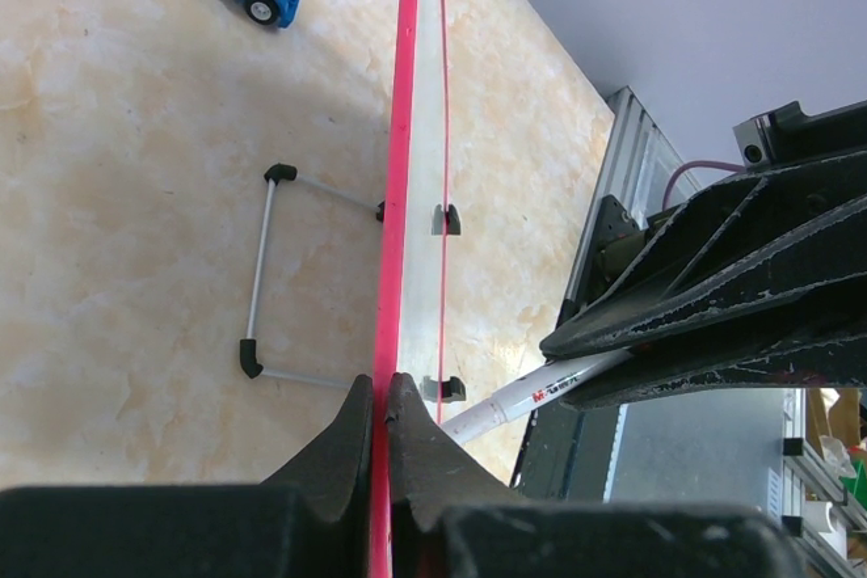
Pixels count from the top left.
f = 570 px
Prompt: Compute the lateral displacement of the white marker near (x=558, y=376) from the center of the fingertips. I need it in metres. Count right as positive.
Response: 0.050

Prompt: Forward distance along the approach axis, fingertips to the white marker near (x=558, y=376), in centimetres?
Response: 1.0

